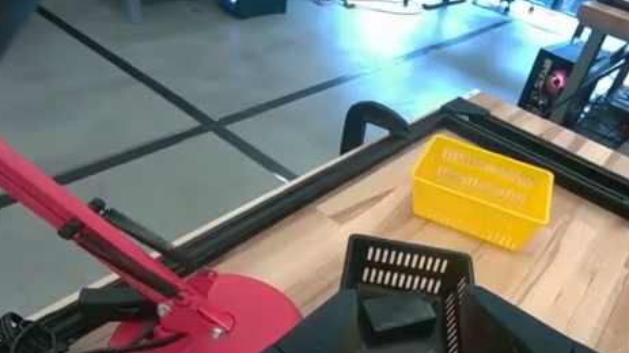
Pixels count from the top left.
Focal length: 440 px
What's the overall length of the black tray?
About 0.060 meters.

